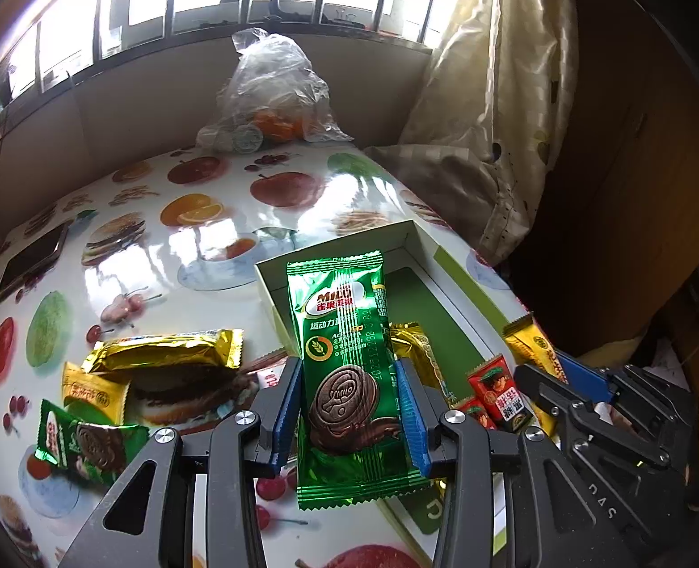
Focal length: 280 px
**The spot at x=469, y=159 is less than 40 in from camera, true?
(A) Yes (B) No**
A

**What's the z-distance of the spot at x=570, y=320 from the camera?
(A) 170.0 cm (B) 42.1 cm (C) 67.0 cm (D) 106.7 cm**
C

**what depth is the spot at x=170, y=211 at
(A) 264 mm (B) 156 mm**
A

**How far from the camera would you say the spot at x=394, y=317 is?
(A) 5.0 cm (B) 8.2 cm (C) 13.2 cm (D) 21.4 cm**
D

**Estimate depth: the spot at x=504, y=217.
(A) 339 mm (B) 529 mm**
B

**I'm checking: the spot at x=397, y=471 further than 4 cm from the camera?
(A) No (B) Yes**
B

